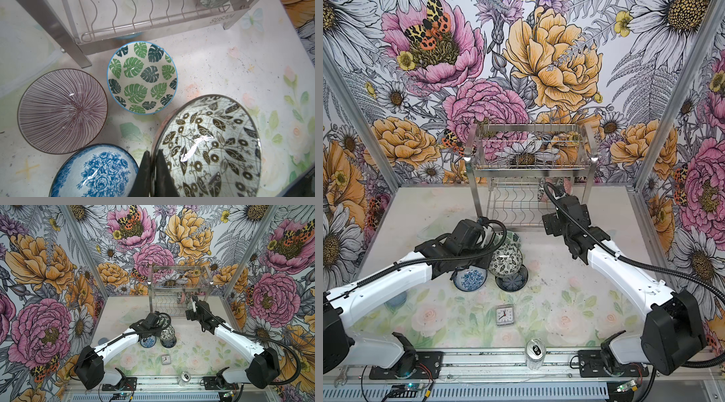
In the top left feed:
The green leaf bowl at 142,77 appears at a camera distance of twenty-four centimetres.
Between the striped bowl at 62,111 and the black-and-white floral bowl at 209,146, the one that lies farther from the camera is the striped bowl.
The estimated depth of the blue floral bowl at 95,171 from the camera is nineteen centimetres.
